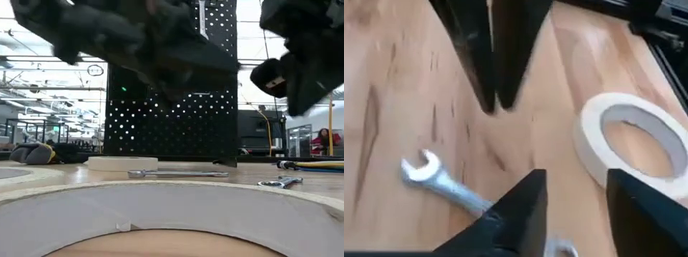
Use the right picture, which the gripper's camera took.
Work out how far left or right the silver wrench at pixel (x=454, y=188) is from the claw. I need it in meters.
0.070 to the left
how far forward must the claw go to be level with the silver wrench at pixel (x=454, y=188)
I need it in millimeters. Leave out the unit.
85
